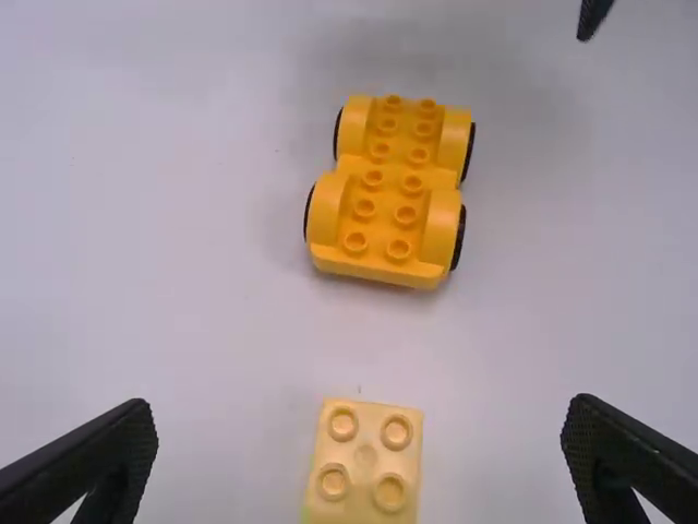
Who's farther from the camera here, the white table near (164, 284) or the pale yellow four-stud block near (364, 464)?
the white table
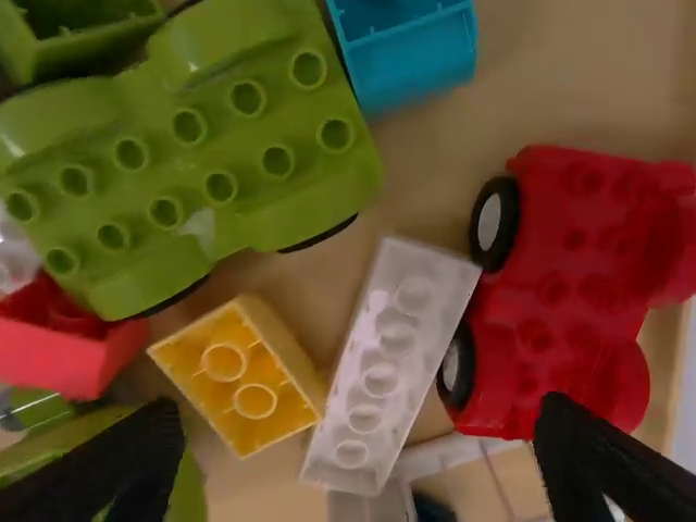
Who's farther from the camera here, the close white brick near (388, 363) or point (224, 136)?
the close white brick near (388, 363)
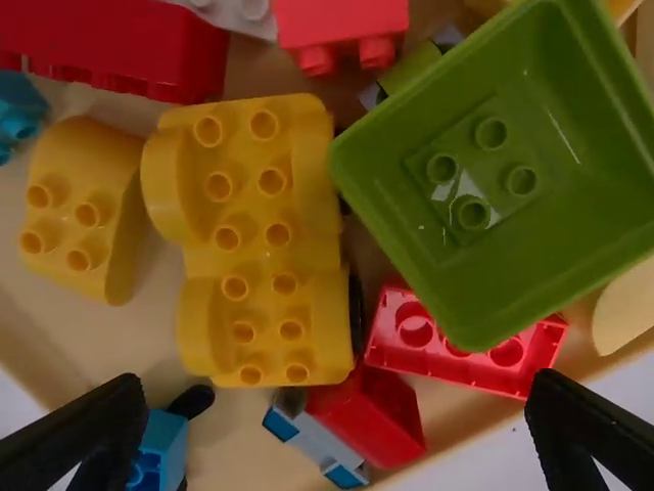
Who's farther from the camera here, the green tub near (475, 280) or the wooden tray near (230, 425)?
the wooden tray
